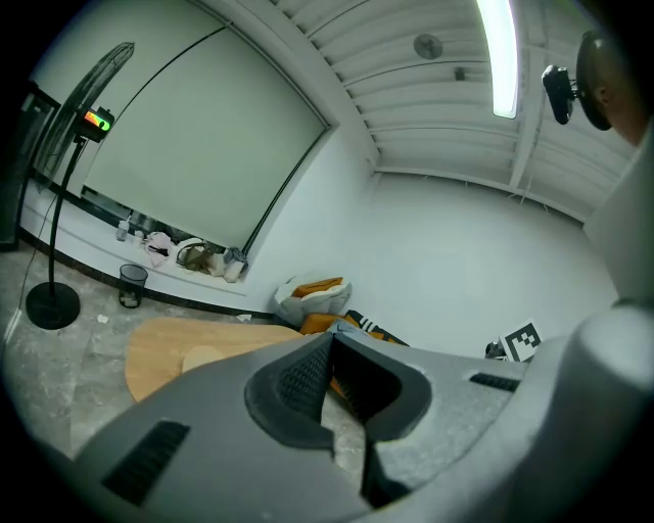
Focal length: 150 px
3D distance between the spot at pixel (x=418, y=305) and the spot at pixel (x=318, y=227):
1.42 m
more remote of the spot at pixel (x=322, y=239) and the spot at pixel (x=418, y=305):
the spot at pixel (x=322, y=239)
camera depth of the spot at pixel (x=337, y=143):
1.57 m
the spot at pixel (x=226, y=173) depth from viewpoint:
1.14 m
